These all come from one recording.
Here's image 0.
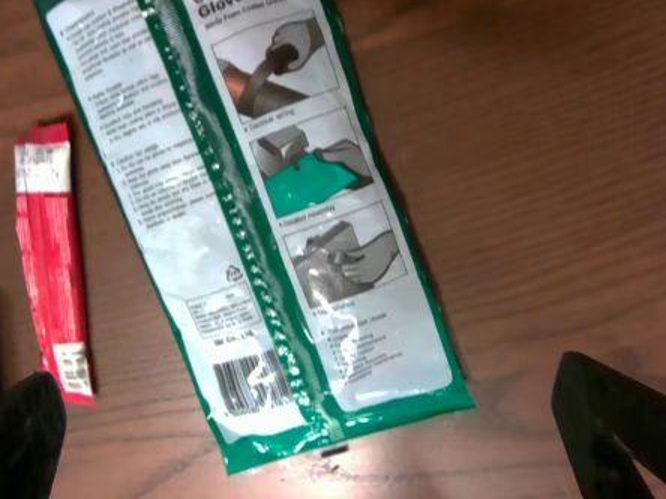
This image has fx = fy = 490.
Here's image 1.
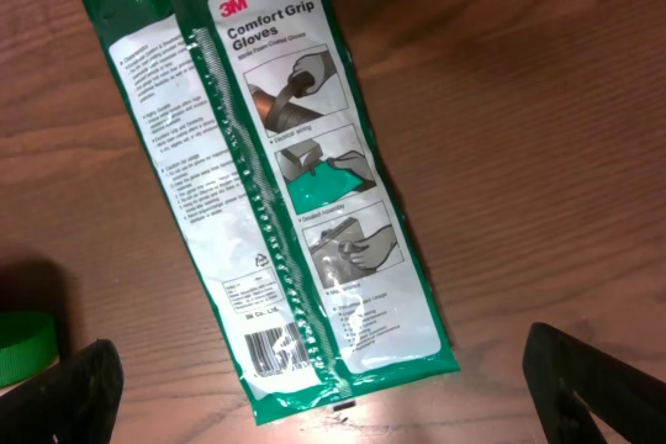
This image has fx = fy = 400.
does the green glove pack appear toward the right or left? left
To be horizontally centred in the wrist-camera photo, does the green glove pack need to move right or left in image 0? right
